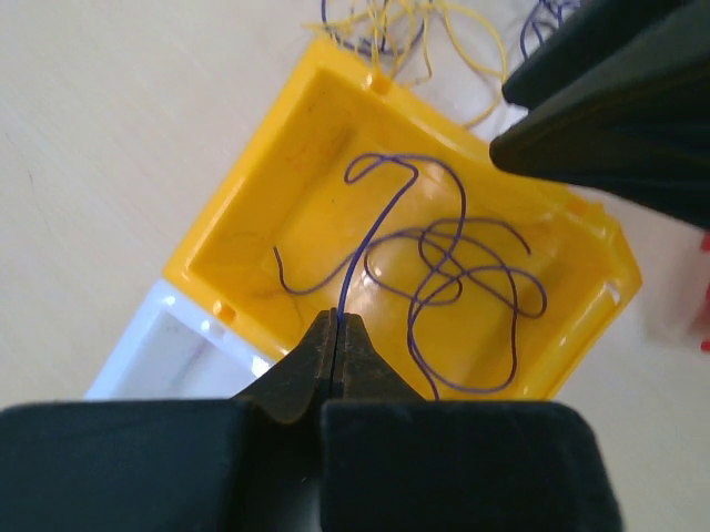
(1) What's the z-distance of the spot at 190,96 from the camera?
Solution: approximately 26.1 cm
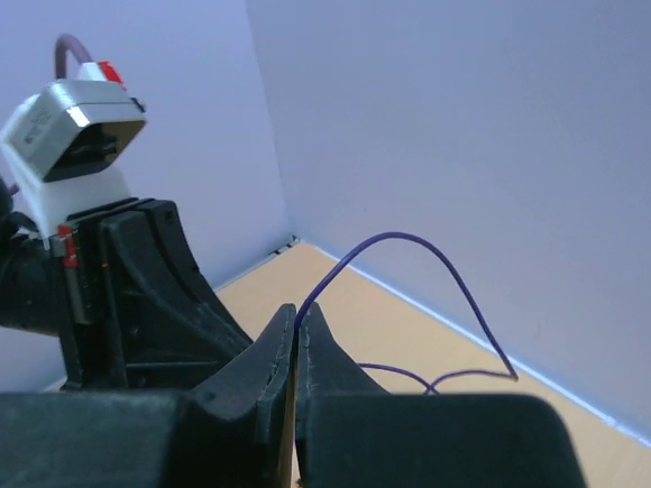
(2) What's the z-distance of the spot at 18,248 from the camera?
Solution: approximately 23.5 cm
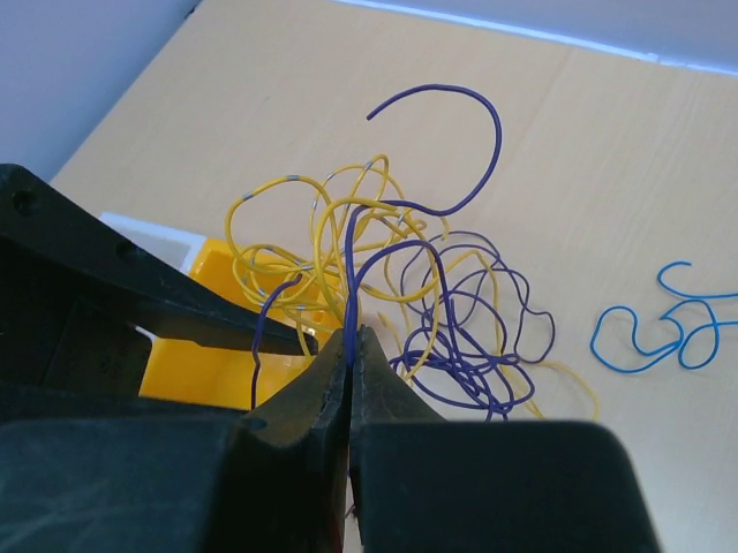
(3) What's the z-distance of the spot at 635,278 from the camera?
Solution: approximately 33.5 cm
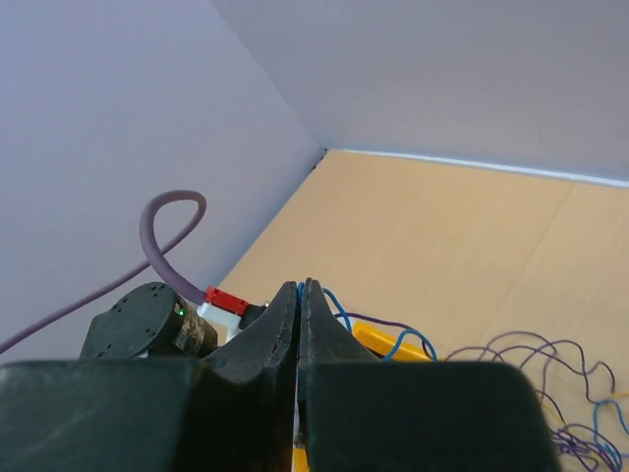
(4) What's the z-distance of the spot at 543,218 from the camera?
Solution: approximately 47.4 cm
